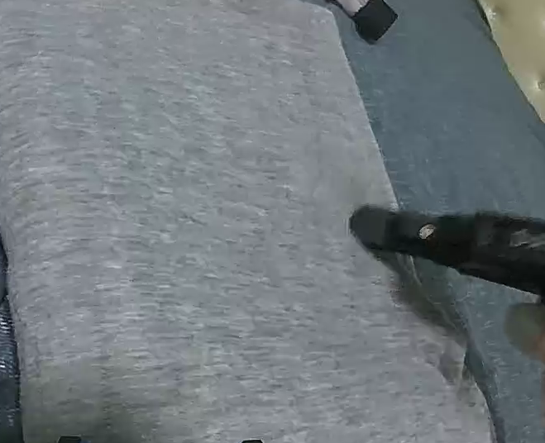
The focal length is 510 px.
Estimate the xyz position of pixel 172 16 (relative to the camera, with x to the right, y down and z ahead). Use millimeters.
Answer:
(-38, -90, 207)

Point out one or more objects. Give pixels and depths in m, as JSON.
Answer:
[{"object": "grey garment", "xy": [190, 248], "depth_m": 0.150}, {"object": "black cuff", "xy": [374, 20], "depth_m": 0.469}]

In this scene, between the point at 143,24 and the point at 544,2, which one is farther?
the point at 544,2

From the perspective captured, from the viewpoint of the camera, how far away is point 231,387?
13.0 centimetres

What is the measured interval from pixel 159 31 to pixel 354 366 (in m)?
0.15

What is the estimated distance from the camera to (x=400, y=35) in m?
0.57

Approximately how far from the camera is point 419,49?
23.26 inches

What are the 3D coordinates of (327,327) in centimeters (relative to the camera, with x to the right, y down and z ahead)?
(1.9, 3.6, 17.4)

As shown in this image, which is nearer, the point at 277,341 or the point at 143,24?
the point at 277,341

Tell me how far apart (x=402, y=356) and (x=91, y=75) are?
153mm

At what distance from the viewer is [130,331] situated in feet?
0.40

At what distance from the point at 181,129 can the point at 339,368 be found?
0.322 ft

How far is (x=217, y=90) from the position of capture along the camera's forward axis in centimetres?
20.4

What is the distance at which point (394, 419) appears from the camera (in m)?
0.17

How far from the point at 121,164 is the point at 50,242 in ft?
0.12

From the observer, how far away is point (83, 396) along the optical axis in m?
0.11

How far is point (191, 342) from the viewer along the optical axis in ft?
0.43
